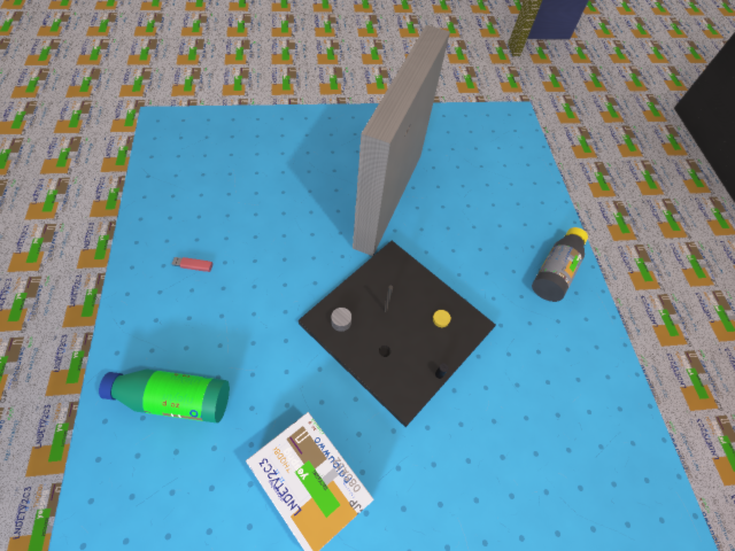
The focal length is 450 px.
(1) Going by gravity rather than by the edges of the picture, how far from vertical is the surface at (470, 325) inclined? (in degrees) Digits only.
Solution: 90
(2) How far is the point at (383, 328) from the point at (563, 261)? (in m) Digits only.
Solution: 0.27
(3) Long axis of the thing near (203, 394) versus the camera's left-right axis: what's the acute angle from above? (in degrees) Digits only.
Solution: 7
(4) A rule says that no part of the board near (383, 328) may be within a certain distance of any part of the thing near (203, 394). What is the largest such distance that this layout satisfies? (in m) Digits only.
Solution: 0.11
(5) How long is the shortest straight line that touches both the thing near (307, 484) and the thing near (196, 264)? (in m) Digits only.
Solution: 0.25
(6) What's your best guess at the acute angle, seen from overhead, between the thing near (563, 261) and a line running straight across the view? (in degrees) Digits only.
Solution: 56
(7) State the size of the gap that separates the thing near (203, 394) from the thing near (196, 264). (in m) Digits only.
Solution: 0.15
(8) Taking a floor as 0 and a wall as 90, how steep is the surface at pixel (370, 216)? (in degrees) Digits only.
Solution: 90
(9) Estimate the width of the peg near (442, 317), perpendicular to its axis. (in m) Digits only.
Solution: 0.02
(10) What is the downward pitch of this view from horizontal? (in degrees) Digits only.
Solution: 60
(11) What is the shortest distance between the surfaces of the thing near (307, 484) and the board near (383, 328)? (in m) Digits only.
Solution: 0.07
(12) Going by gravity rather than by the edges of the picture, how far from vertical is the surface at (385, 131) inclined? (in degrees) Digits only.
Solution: 90
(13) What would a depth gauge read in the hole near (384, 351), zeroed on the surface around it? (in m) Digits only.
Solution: 0.01
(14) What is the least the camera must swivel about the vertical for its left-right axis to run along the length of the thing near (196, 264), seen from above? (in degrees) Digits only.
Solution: 7
